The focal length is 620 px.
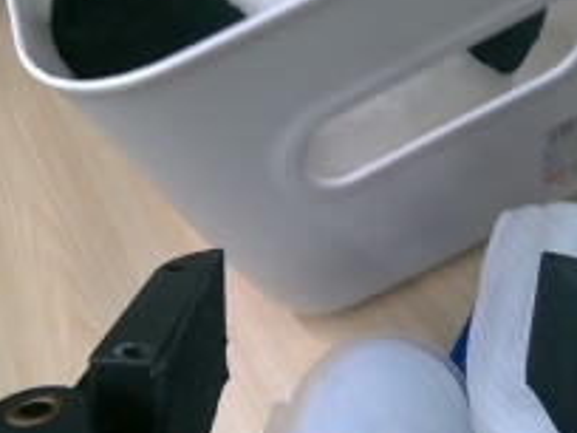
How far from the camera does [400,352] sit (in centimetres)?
17.9

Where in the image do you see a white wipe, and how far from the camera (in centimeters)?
[510, 312], 15.5 centimeters

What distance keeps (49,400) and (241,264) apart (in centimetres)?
14.4

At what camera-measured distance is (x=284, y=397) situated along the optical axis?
0.239m

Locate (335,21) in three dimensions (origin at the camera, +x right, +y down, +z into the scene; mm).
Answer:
(10, -41, 130)

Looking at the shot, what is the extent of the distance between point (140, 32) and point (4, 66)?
32.9 centimetres

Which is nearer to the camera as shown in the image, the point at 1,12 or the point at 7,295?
the point at 7,295

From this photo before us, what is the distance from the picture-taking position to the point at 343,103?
15.0 cm

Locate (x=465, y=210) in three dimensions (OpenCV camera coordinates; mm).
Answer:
(61, -2, 209)

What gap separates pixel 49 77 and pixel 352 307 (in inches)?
5.95

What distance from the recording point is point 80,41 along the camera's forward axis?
0.165 meters

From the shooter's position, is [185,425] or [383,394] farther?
[383,394]

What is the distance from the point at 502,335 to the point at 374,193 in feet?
0.182

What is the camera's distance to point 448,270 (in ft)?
0.797

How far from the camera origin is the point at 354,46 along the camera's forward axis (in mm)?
137

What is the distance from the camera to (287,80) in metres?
0.138

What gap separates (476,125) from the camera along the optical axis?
6.87 inches

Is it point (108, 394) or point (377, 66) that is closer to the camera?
point (108, 394)
